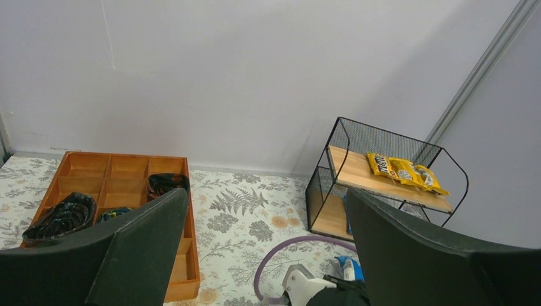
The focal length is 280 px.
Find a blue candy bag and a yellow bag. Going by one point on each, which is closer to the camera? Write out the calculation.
Blue candy bag: at (352, 271), depth ≈ 54.9 cm
Yellow bag: at (432, 186), depth ≈ 62.9 cm
Comparison: 54.9 < 62.9
Closer: blue candy bag
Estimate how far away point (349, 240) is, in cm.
67.9
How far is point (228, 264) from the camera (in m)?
0.539
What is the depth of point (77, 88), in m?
0.587
